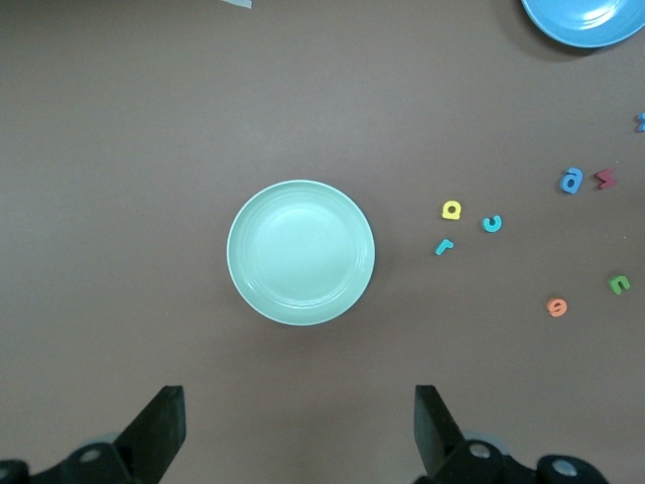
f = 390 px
**distance from camera to the round pale mint-green plate @ (x=299, y=253)? Roughly is fine. Don't use digits.**
Fifty-four centimetres

**pixel (x=327, y=100) further than 40 centimetres from cam
True or false?**
True

**Let me know the depth of pixel (x=624, y=428). Roughly is fine. Don't use digits.**
Fifty-nine centimetres

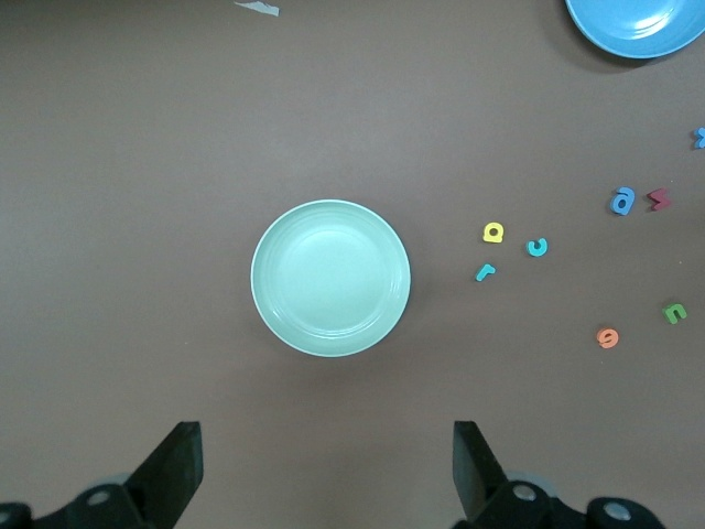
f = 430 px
**distance from camera to the green plate @ (x=332, y=277)? Roughly is fine. Don't use digits.**
Fifty-five centimetres

**pixel (x=245, y=373) further than 24 centimetres from cam
True or false?**
True

**Let me know the depth of pixel (x=344, y=403). Roughly is fine. Don't use digits.**
Fifty-eight centimetres

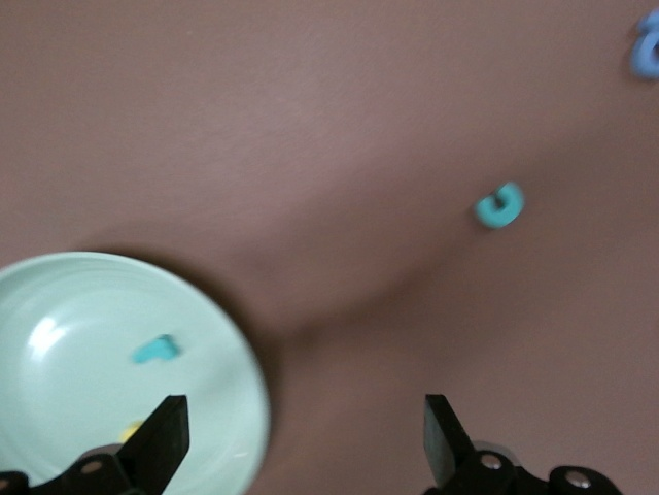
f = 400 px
**distance from camera to the green plate @ (x=81, y=309)? Roughly is fine. Don't use digits.**
Twenty-five centimetres

**pixel (x=211, y=65) further than 11 centimetres from cam
True or false?**
True

**Let me know the depth of pixel (x=102, y=309). Roughly is fine. Don't use digits.**
Twenty-five centimetres

